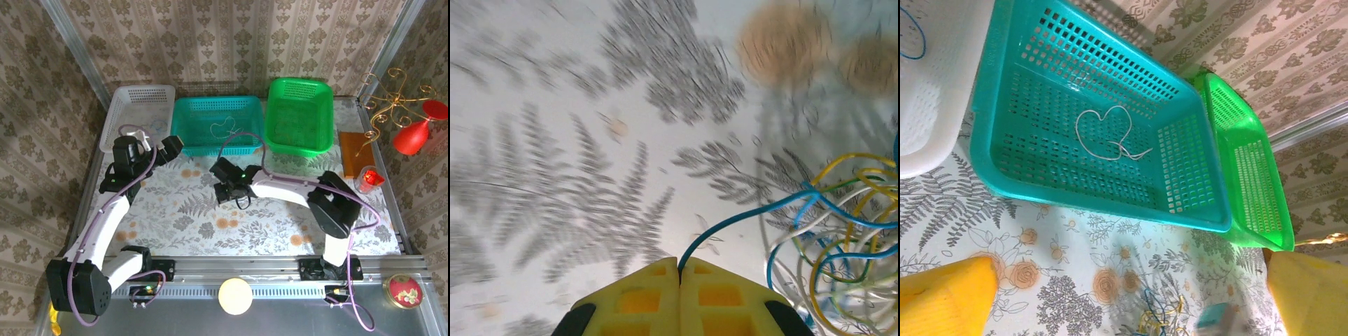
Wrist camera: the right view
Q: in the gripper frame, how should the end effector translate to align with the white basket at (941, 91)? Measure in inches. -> 5.7 inches to the left; 1.4 inches up
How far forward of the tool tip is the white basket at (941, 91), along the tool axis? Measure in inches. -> 5.6 inches
